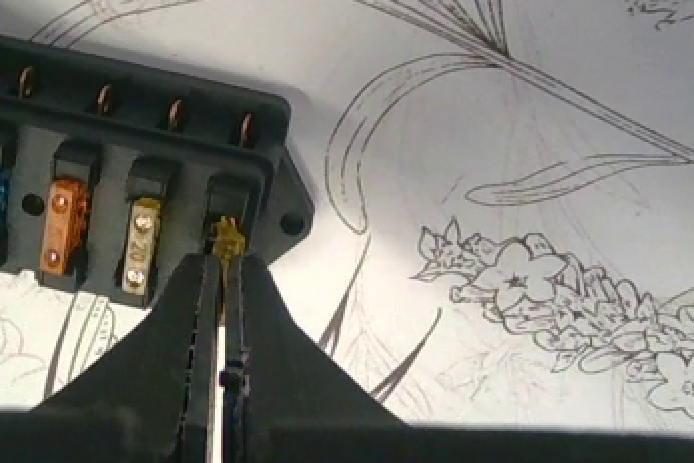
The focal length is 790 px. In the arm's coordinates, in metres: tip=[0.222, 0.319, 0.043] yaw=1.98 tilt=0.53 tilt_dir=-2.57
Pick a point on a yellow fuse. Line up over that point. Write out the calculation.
Yellow fuse: pixel (147, 213)
Going straight down, the gripper lands at: (210, 242)
Error right in the image ≈ -0.012 m
Error up in the image ≈ 0.007 m
Image right, in the arm's axes = (cos(yaw), sin(yaw)) = (cos(1.98), sin(1.98)) = (-0.398, 0.917)
Image up, in the arm's axes = (-sin(yaw), cos(yaw)) = (-0.917, -0.398)
Move = error right × image right + error up × image up = -0.012 × (-0.398, 0.917) + 0.007 × (-0.917, -0.398) = (-0.002, -0.014) m
New position = tip + move = (0.222, 0.319) + (-0.002, -0.014) = (0.220, 0.305) m
Length of the move = √((-0.002)² + (-0.014)²) = 0.014 m
Already lined up (within 0.02 m)? 0.014 < 0.02, so yes
